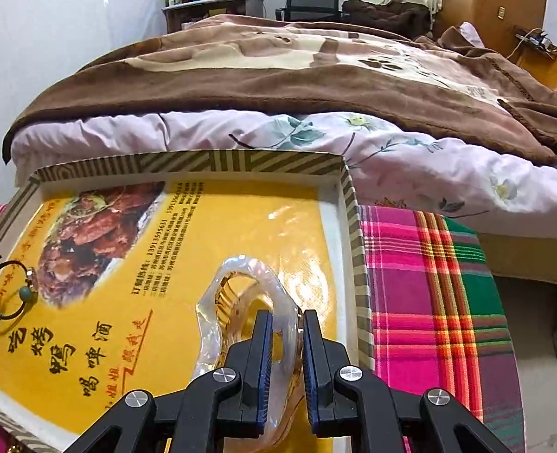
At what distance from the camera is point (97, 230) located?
20.5 centimetres

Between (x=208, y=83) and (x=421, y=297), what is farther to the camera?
(x=208, y=83)

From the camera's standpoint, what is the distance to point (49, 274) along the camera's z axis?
17.4cm

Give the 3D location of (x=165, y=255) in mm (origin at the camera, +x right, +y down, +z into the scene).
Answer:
(-78, 19, 187)

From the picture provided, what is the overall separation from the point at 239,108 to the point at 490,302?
18.39 inches

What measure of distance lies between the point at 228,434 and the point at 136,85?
0.731 metres

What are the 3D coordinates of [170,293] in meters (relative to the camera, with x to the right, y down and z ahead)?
(-0.068, 0.041, 0.166)

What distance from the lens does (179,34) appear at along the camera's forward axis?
797 millimetres

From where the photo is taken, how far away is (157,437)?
0.058 metres

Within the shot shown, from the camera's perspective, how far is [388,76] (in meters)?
0.651

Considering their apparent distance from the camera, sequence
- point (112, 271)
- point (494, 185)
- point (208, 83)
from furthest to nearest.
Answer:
point (208, 83) > point (494, 185) > point (112, 271)

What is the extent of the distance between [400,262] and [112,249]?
0.693 feet

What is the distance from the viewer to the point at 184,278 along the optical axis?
174 millimetres

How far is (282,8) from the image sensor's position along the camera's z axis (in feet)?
6.148

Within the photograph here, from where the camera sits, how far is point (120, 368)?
13.1 centimetres

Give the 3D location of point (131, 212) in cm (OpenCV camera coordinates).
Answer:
(-12.4, -1.4, 21.9)

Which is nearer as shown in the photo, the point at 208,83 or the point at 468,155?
the point at 468,155

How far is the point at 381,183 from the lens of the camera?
0.404 metres

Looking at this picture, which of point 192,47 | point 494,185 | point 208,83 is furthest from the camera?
point 192,47

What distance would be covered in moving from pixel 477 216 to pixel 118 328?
499mm

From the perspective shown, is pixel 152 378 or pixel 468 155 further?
pixel 468 155

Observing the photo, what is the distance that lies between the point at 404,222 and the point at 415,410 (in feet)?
0.559

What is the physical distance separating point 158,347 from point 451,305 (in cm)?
18.6
